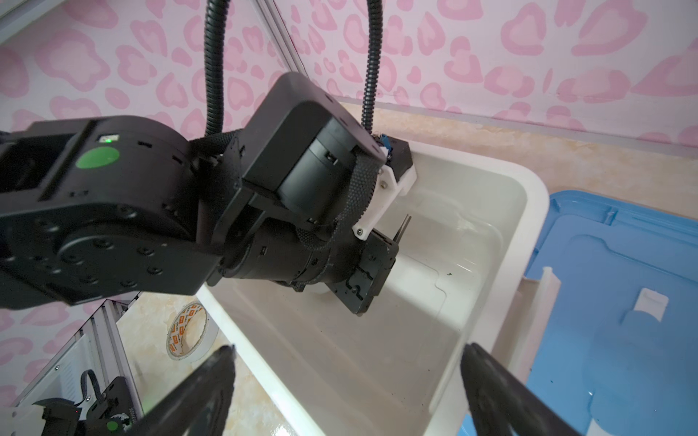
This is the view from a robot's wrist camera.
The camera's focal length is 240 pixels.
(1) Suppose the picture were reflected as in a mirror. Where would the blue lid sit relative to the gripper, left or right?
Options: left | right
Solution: left
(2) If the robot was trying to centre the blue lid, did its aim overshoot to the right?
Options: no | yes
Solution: no
